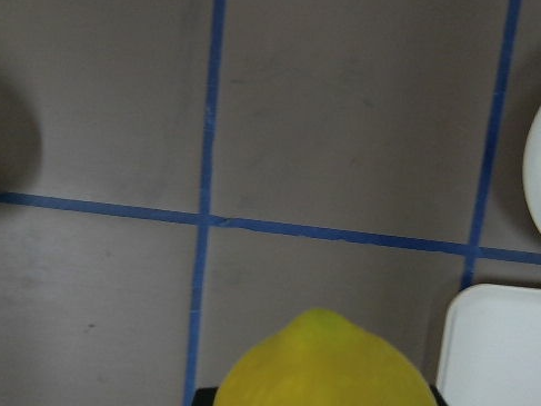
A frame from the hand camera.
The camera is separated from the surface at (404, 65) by 43.2 cm.
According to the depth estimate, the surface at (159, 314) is 46.7 cm from the camera.
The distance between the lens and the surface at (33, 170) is 45.0 cm.
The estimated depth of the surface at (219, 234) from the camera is 45.5 cm.
